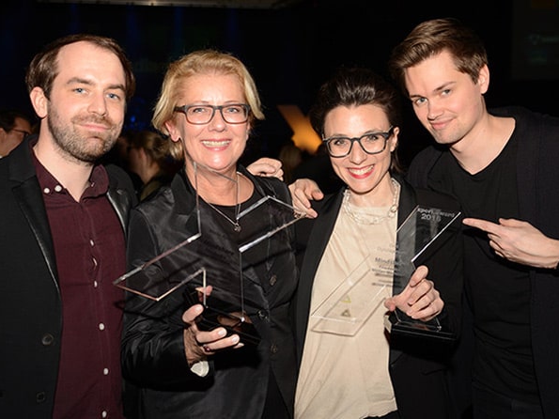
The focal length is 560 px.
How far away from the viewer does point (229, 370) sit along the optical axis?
2081 mm

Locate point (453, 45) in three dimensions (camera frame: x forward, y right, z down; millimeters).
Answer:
(2337, 724, -683)

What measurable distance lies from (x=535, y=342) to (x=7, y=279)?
6.47 ft

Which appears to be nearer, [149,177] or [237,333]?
[237,333]

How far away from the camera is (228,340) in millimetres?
1708

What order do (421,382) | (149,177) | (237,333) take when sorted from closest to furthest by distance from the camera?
(237,333)
(421,382)
(149,177)

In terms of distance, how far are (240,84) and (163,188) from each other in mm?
514

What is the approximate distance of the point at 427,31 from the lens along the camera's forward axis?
2.39 meters

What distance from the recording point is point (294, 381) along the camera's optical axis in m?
2.18

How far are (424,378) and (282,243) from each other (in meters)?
0.75

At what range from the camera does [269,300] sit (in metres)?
2.14

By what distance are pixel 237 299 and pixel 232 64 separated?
0.97 m

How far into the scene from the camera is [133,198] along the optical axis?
2.43m

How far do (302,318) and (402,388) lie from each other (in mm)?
457

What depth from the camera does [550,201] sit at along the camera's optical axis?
7.33 ft

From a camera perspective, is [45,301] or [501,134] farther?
[501,134]

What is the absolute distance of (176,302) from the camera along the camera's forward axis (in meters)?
2.03

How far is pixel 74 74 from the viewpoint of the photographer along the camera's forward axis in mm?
2105

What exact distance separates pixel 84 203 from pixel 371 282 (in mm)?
1116

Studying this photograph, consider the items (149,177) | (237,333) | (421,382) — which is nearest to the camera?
(237,333)

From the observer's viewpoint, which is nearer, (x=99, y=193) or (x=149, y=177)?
(x=99, y=193)

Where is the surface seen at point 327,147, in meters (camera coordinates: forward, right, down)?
(2.38, 0.20, -0.26)

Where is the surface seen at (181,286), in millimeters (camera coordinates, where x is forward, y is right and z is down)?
(1837, -319, 250)
